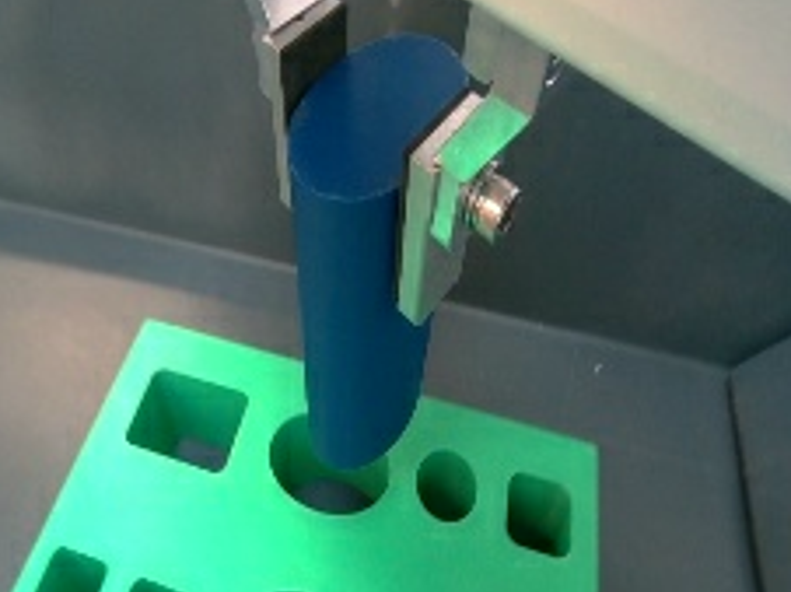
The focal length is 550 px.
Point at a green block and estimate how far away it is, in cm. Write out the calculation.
Position in the image: (470, 565)
Edges: (33, 556), (596, 556)
Size in pixels = 596 - 33 = 563 px
Physical size ≈ 23.6 cm
Distance from the camera = focal length * physical size / size in pixels = 550 * 23.6 / 563 = 23.1 cm
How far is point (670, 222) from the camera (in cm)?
28.9
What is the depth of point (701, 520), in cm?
27.9
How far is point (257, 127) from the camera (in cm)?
33.5
